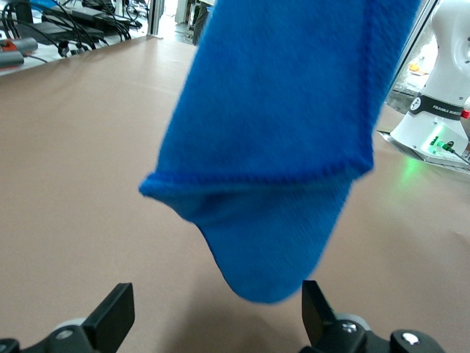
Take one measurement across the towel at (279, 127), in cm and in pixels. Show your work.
Actual size ≈ 9.2 cm
Edge pixels: (184, 88), (372, 166)
Size in pixels = √((372 - 184)² + (166 - 88)²) = 204 px
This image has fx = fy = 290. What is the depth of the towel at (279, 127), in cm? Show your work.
Distance = focal length × actual size / size in pixels = 290 × 9.2 / 204 = 13.1 cm
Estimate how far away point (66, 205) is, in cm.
31.4
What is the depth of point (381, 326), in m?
0.279
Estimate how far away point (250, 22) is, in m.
0.124
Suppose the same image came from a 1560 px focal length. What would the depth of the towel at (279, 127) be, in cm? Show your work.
Distance = focal length × actual size / size in pixels = 1560 × 9.2 / 204 = 70.4 cm
